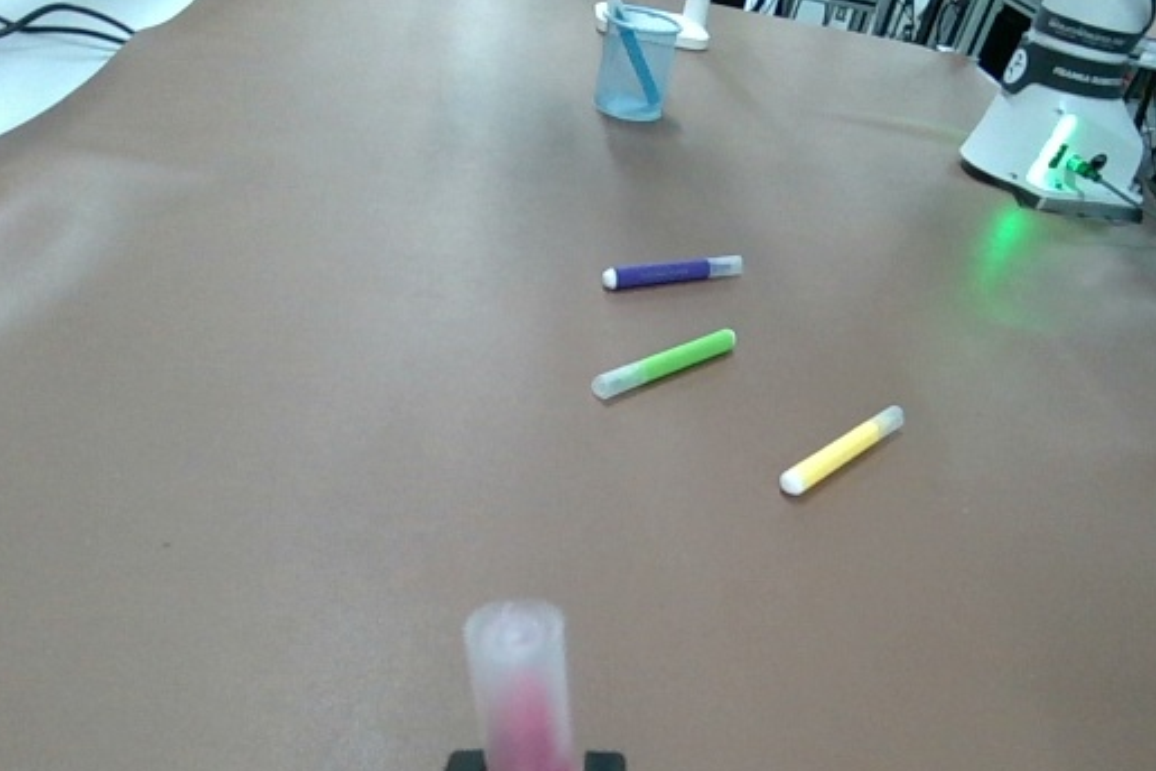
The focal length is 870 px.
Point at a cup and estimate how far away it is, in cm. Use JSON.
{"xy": [639, 43], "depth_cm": 96.1}
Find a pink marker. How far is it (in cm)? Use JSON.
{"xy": [516, 637], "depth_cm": 13.0}
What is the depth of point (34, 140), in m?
0.697
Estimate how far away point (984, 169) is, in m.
1.056
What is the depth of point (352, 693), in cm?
36.3
